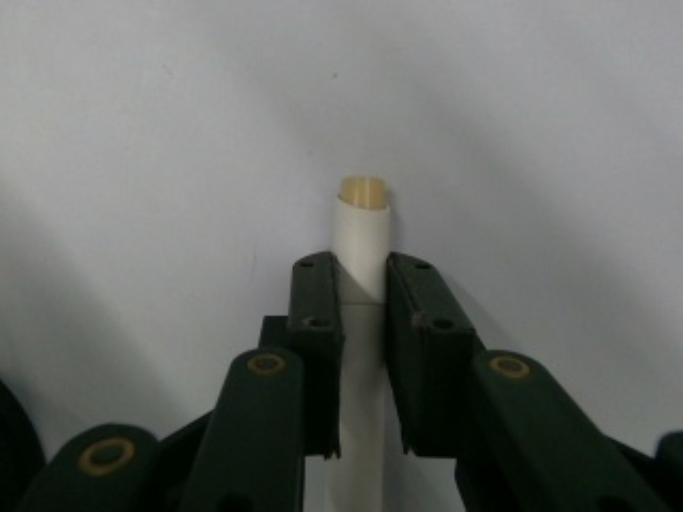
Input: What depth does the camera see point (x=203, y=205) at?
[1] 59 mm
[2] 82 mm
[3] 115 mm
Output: [3]
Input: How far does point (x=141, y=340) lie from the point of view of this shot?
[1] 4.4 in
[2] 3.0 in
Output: [1]
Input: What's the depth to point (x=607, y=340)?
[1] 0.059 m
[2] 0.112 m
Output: [2]
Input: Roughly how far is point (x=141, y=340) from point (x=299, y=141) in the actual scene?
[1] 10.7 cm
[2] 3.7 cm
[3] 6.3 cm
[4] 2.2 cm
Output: [3]
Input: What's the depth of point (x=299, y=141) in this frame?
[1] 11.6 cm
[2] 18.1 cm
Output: [1]
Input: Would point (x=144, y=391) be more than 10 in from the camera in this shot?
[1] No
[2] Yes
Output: [1]
